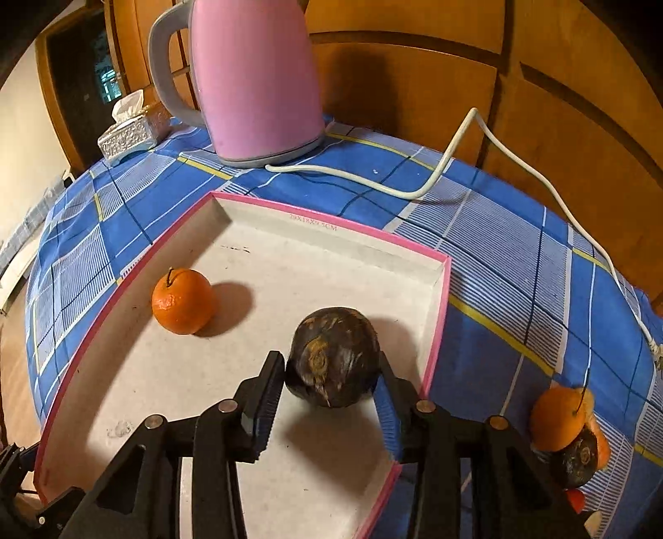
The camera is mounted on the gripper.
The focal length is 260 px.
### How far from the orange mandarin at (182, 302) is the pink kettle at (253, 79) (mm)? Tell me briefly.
Close to 218 millimetres.

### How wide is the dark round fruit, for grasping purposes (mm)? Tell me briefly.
Close to 40 millimetres.

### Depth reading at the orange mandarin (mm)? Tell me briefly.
Approximately 121 millimetres.

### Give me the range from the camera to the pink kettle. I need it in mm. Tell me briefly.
It's 178 millimetres away.

